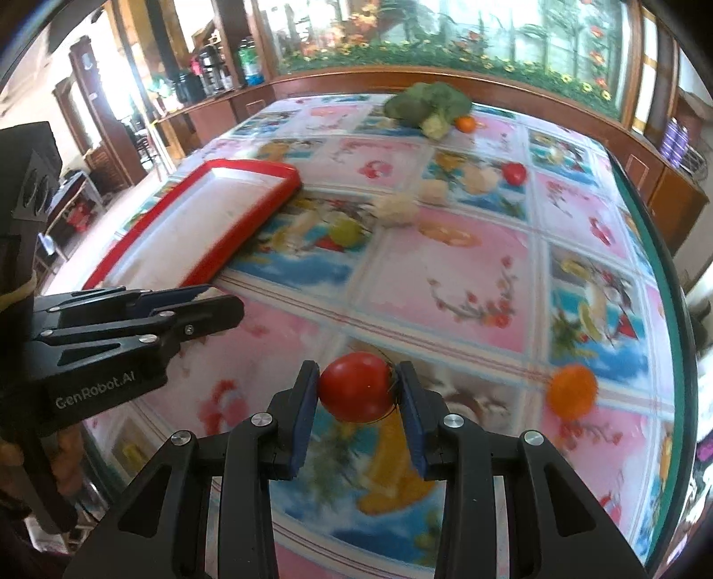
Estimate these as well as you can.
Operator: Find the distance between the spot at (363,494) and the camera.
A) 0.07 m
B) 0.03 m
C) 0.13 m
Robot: C
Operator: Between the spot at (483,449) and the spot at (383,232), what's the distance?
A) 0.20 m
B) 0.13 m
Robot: A
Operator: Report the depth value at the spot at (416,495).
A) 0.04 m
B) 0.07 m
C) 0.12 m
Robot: C
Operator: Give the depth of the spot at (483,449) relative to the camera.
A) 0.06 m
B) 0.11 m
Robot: A
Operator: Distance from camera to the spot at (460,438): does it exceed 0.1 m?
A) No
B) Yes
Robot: A
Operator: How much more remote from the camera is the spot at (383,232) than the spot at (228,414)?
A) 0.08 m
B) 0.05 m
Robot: A
